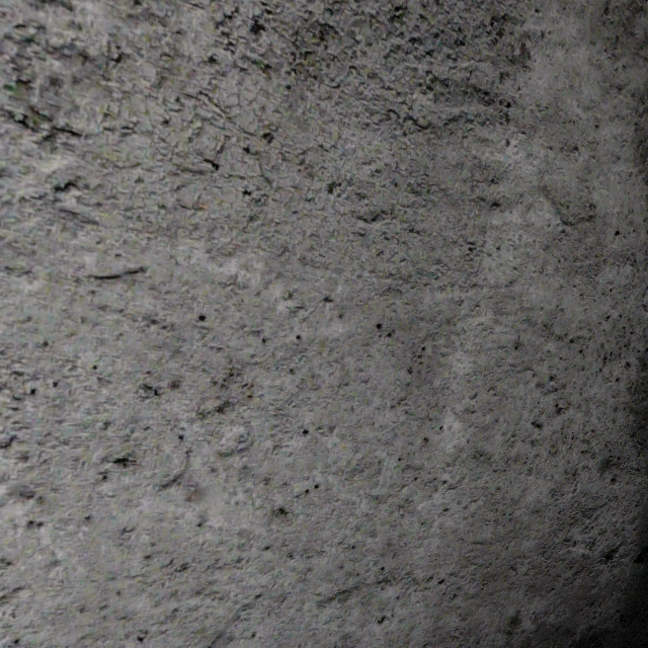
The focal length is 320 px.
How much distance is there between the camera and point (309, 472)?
119 cm

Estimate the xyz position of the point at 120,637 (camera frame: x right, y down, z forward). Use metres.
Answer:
(-0.66, 1.02, 1.06)

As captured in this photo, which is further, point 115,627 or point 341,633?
point 341,633

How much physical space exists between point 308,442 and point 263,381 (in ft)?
0.96

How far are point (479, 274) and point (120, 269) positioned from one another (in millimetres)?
1263

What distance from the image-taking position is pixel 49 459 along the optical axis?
0.92 meters

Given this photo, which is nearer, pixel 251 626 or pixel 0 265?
pixel 0 265

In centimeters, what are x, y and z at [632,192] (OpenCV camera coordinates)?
(145, -62, 152)

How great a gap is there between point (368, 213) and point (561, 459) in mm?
1578

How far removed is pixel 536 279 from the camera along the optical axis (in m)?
1.41

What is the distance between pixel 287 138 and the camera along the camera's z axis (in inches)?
39.4

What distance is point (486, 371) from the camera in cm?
139

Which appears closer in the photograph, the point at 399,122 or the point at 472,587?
the point at 399,122

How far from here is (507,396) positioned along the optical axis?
4.77 feet

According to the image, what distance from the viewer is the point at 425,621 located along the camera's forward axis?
149cm

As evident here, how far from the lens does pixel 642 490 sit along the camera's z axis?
191 cm

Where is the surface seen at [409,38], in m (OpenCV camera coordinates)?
(0.28, -0.95, 1.08)

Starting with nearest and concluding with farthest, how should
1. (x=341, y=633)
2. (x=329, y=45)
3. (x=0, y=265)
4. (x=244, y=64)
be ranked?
(x=0, y=265) < (x=244, y=64) < (x=329, y=45) < (x=341, y=633)

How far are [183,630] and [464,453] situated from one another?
4.08 ft

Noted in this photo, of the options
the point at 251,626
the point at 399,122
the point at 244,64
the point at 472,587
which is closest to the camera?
the point at 244,64

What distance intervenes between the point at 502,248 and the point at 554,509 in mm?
1392

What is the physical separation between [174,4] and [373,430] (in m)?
1.45

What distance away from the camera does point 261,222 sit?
1.01m
